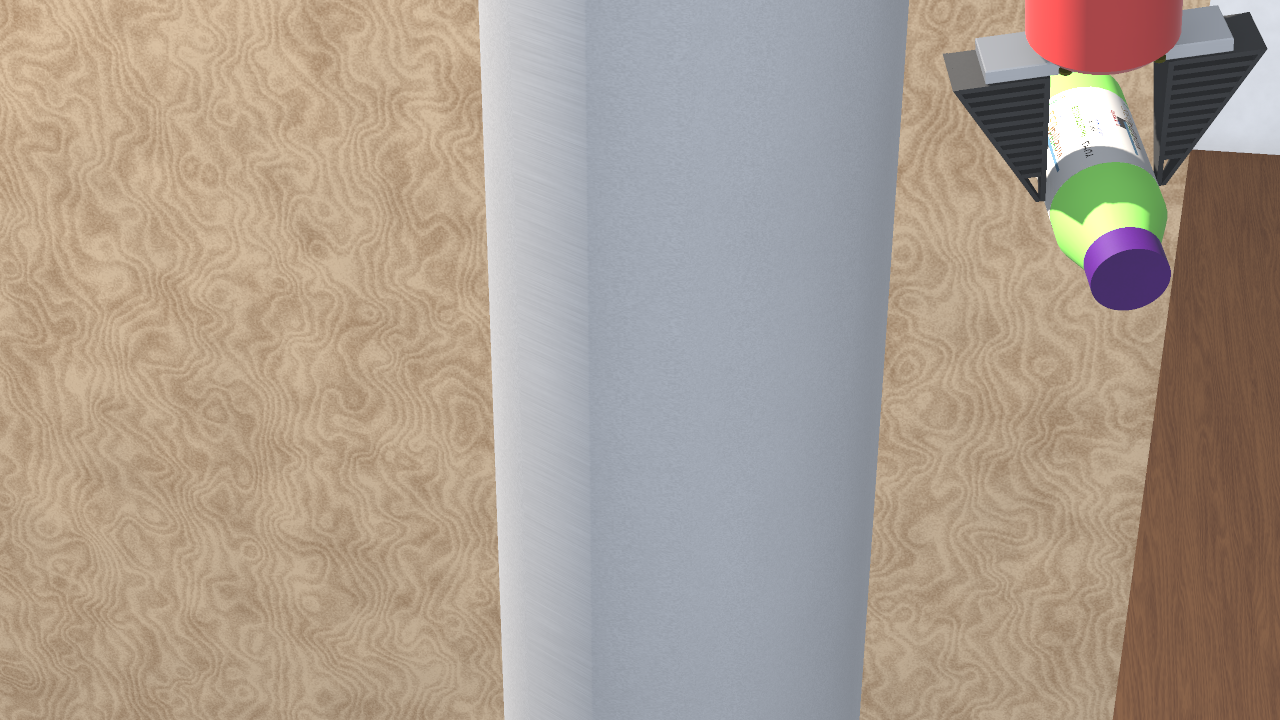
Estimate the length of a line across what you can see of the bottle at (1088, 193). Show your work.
True size ≈ 4.2 cm
Edge pixels: (1046, 208), (1153, 172)
Size in pixels = √((1153 − 1046)² + (208 − 172)²) = 113 px
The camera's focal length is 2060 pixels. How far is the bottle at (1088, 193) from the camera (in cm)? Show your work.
Distance from the camera = focal length × true size / size in pixels = 2060 × 4.2 / 113 = 76.6 cm
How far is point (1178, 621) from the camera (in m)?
2.514
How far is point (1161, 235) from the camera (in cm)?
78.3
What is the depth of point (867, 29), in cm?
33.4
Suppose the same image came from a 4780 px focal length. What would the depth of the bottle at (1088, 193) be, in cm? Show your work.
Distance from the camera = focal length × true size / size in pixels = 4780 × 4.2 / 113 = 177.7 cm
